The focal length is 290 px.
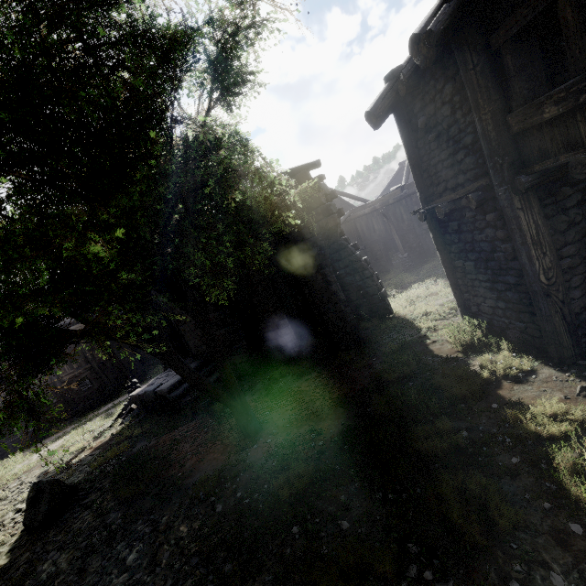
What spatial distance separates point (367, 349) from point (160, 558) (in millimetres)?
7575

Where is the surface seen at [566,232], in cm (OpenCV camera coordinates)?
(499, -111, 535)

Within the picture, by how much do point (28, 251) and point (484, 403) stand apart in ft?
25.3

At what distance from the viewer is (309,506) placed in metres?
4.80

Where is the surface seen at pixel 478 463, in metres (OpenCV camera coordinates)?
(2.77, 2.55, 4.38)

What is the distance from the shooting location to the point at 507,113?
4957 millimetres

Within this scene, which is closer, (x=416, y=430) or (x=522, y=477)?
(x=522, y=477)

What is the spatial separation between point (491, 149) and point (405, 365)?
5.03 metres

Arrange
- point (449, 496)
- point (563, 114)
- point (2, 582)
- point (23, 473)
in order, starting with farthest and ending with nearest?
point (23, 473) > point (2, 582) > point (563, 114) > point (449, 496)

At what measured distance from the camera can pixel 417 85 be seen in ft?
21.2

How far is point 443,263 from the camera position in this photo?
814 centimetres

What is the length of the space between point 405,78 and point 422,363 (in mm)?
6526

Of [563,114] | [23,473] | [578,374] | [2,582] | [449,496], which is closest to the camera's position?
[449,496]

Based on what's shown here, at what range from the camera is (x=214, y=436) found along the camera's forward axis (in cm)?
843

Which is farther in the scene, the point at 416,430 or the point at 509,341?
the point at 509,341

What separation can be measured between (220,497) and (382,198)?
21.5 m

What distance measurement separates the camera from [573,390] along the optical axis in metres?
4.96

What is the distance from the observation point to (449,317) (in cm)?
1065

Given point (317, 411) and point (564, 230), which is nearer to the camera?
point (564, 230)

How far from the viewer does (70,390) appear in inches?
829

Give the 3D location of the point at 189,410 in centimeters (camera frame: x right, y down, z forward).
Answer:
(-371, 424, 1056)

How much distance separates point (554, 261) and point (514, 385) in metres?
2.44

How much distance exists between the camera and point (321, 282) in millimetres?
10766
